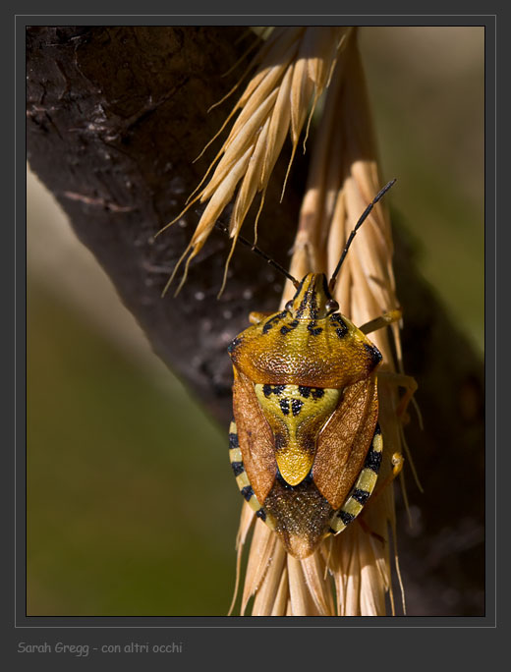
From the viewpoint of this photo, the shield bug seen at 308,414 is 4.1 cm away.
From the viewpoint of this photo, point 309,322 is 4.2 cm away.
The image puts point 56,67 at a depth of 3.7 cm.
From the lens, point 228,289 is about 4.7 cm away.
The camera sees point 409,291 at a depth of 5.0 cm.
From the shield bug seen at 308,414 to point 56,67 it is 1.7 cm.
